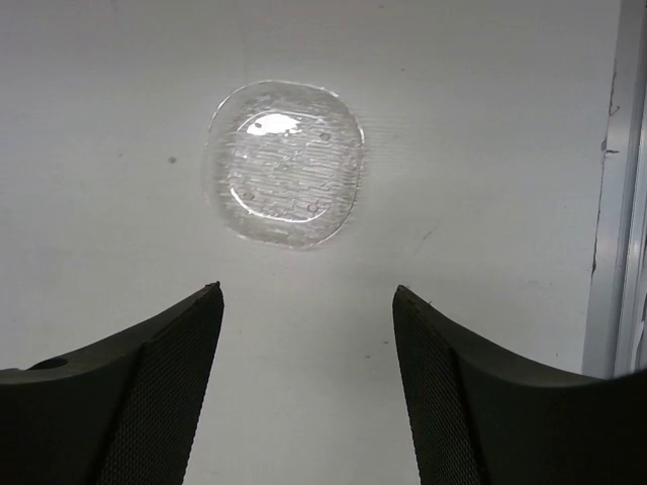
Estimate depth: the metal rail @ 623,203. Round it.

Depth: 34cm.

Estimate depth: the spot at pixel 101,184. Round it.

Depth: 40cm.

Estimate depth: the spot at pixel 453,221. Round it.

Depth: 35cm.

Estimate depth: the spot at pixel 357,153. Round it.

Depth: 36cm.

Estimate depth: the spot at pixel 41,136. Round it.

Depth: 40cm.

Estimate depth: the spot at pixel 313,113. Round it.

Depth: 36cm.

